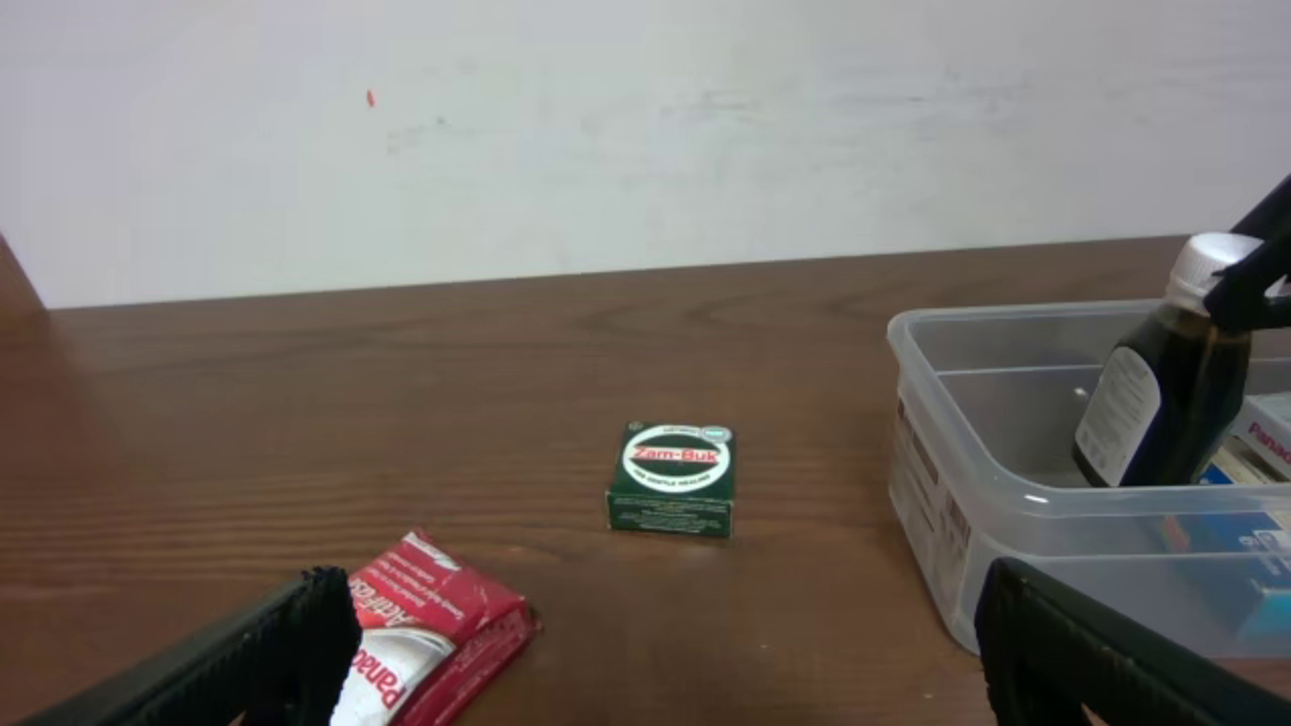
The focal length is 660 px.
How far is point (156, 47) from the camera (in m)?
0.504
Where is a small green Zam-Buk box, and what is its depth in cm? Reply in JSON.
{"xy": [670, 495], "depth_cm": 32.1}
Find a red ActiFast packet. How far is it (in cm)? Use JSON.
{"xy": [446, 622], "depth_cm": 24.9}
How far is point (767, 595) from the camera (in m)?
0.296
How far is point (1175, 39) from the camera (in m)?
0.531
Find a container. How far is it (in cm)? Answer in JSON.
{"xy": [1001, 364], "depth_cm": 32.0}
